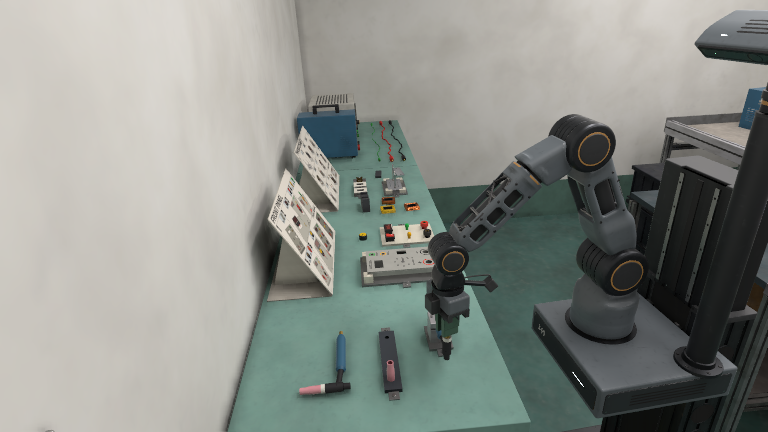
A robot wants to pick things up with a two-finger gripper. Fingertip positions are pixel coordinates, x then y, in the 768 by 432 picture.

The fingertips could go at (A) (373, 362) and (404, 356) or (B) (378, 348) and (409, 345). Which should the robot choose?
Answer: A

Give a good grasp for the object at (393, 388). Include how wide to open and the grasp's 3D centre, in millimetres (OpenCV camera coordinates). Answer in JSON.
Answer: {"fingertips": [[377, 361], [401, 359]], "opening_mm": 59, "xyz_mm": [14, 347, 1120]}

